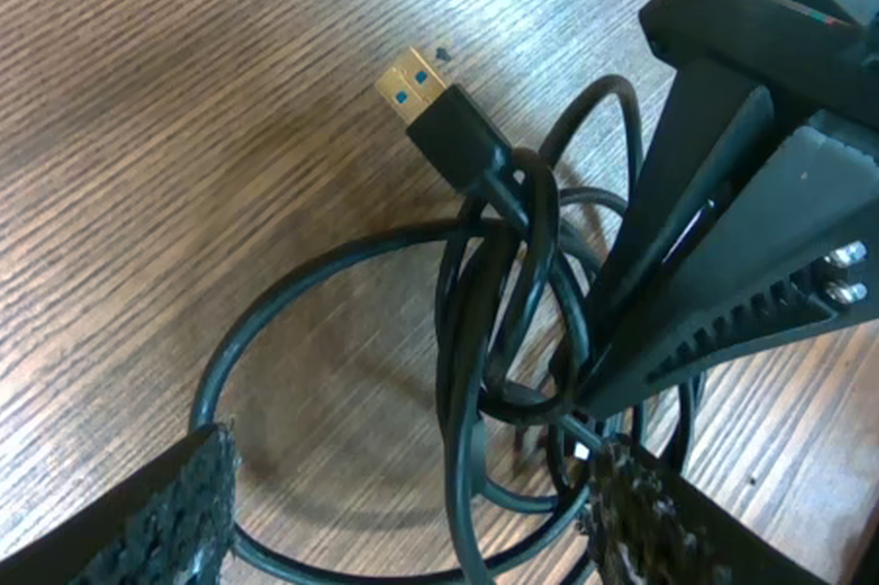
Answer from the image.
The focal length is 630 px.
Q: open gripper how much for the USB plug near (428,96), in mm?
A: The USB plug near (428,96): about 15 millimetres.
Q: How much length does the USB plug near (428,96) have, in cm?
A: Around 3.5 centimetres, longest side.
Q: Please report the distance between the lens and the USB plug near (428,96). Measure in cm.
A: Somewhere near 13.5 centimetres.
